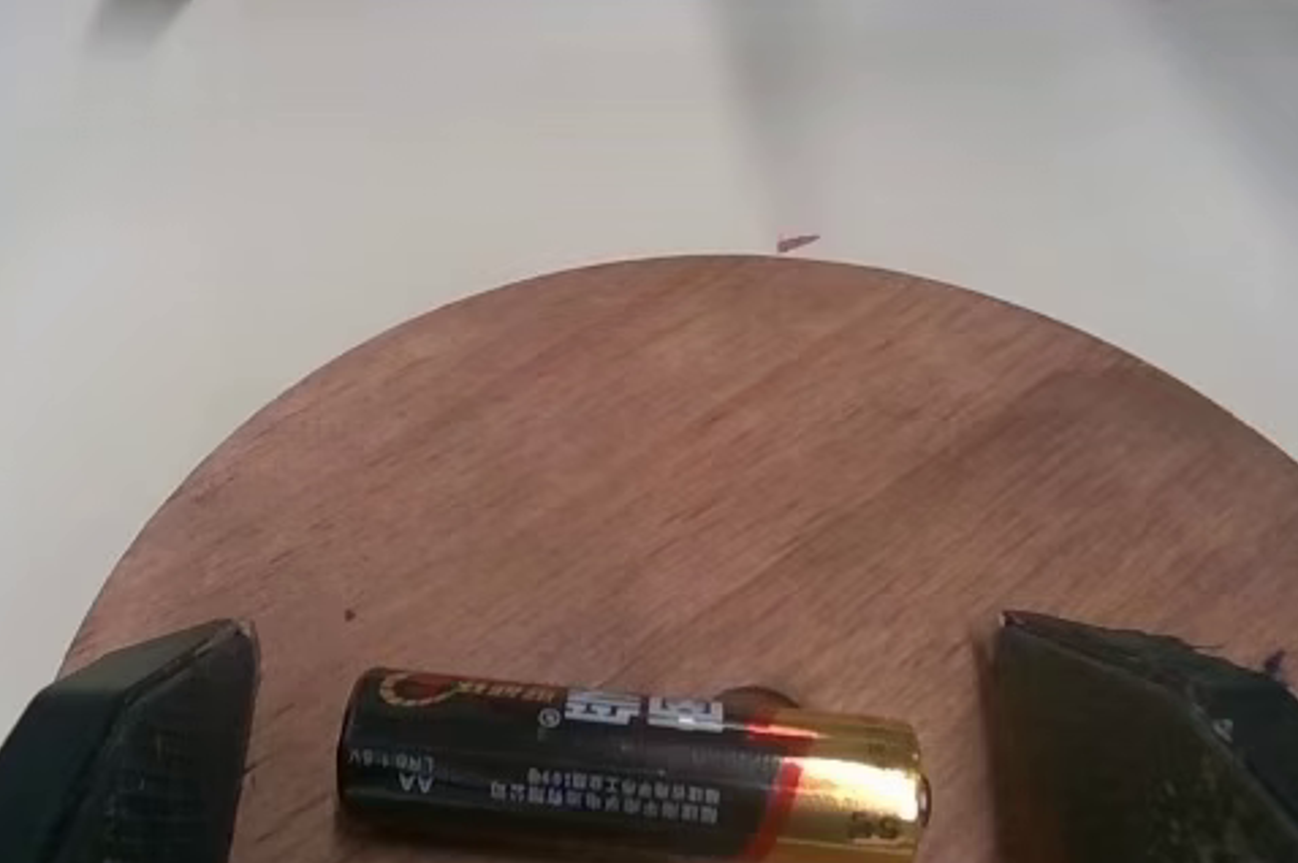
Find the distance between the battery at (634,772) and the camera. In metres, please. Roughly 0.087 metres.
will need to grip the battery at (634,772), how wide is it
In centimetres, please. Roughly 1.3 centimetres.
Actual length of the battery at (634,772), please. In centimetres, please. Roughly 4.8 centimetres.
